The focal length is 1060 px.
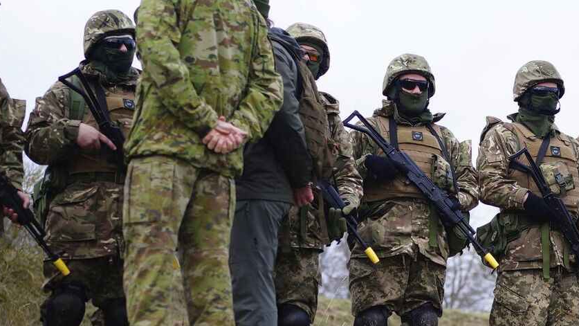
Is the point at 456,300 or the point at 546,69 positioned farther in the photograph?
the point at 456,300

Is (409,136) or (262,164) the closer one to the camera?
(262,164)

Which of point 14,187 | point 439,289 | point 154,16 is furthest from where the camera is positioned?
point 439,289

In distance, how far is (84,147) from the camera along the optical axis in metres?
7.44

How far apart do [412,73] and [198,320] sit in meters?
4.32

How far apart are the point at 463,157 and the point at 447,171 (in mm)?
325

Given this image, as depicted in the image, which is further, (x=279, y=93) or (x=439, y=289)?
(x=439, y=289)

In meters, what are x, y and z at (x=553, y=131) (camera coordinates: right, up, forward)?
(2.42, 0.29, 9.72)

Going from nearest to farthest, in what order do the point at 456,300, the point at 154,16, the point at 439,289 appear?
the point at 154,16 → the point at 439,289 → the point at 456,300

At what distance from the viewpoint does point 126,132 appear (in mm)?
7702

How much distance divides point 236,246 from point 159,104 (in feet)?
3.61

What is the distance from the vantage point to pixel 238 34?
18.9 ft

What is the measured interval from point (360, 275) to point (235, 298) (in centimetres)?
284

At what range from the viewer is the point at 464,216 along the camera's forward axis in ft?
29.2

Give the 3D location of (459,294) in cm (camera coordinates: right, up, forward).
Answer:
(791, -611, 4936)

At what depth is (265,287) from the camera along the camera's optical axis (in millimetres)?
6097

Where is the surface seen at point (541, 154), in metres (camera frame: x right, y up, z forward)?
(2.26, 0.08, 9.51)

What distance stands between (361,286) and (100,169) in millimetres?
2423

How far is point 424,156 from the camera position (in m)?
9.11

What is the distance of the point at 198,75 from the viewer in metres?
5.64

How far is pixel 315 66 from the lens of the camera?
896cm

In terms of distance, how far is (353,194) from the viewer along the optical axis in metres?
8.21

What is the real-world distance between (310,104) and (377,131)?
2.46 meters
